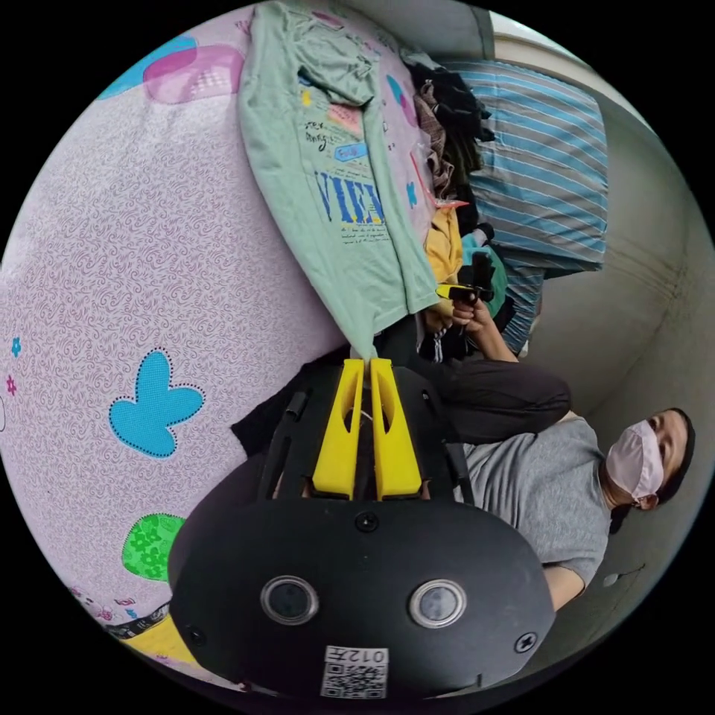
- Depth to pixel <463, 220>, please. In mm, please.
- 930 mm
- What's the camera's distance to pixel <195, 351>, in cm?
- 17.1 cm
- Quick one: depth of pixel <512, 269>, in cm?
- 116.8 cm
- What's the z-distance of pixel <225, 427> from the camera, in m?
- 0.211 m
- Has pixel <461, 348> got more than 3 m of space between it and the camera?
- nope
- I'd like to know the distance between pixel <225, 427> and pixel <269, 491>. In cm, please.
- 20.2 cm
